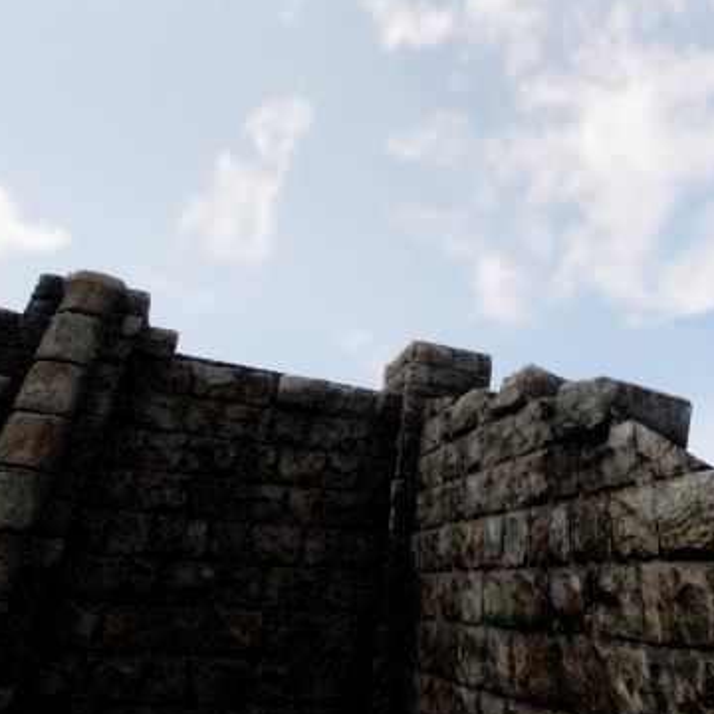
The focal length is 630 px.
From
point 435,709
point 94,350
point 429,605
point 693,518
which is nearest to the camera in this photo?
point 693,518

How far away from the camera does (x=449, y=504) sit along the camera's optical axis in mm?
7494

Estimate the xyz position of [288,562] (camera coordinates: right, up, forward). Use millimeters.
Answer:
(-778, -2457, 8397)

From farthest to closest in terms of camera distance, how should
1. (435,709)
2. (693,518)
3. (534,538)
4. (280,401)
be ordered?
1. (280,401)
2. (435,709)
3. (534,538)
4. (693,518)

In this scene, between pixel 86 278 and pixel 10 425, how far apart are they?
185 cm

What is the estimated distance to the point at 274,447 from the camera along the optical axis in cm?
876

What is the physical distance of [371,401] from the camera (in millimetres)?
9279

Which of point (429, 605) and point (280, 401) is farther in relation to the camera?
point (280, 401)

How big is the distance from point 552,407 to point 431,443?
3048 millimetres

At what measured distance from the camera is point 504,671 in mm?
5617

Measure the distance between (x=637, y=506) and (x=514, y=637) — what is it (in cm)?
188

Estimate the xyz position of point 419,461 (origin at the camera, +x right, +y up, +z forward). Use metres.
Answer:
(0.90, -1.36, 8.82)

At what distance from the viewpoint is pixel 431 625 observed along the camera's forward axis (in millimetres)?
7305

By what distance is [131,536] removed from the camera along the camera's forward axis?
26.5ft

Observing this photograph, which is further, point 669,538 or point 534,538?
point 534,538

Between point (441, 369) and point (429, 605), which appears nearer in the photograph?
point (429, 605)

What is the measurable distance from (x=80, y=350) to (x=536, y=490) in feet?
18.2

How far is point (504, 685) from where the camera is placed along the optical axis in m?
5.58

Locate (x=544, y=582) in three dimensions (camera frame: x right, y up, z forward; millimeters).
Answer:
(1531, -1767, 5259)

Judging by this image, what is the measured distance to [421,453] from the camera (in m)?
8.80

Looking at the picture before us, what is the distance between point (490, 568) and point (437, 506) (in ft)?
5.52

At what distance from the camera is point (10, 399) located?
311 inches

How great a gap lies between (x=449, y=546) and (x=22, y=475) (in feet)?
15.2
